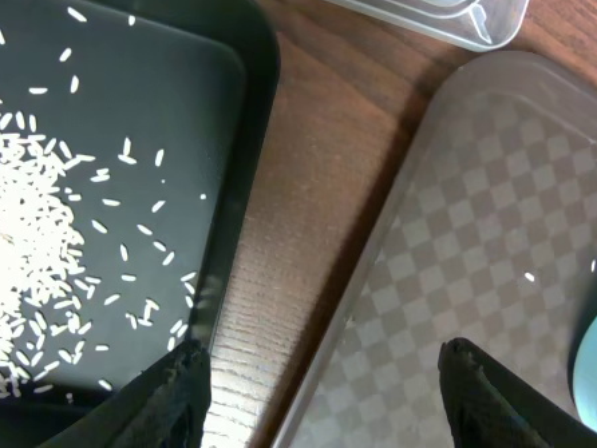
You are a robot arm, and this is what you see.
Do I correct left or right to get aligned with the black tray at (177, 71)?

Easy: left.

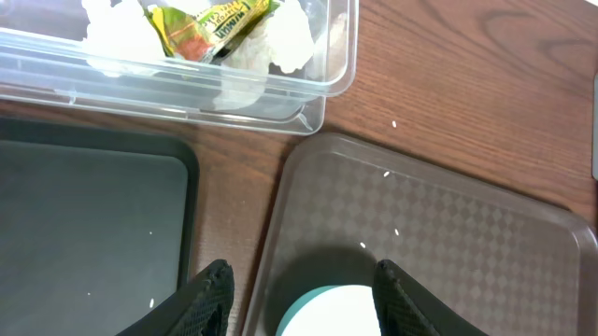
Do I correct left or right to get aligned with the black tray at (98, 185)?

Easy: left.

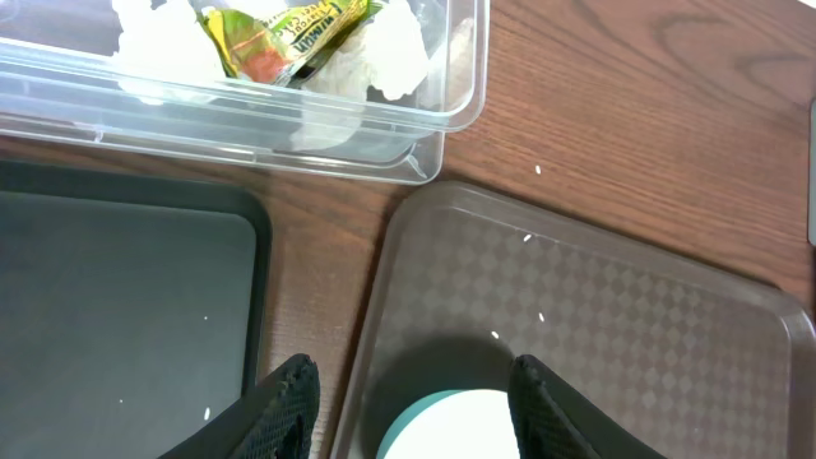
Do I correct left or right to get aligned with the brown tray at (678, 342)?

Easy: right.

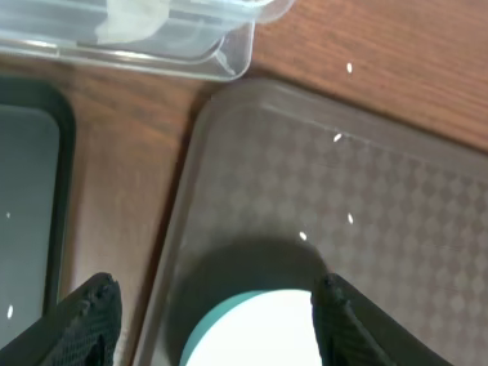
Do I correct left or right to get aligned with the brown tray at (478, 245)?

Easy: right.

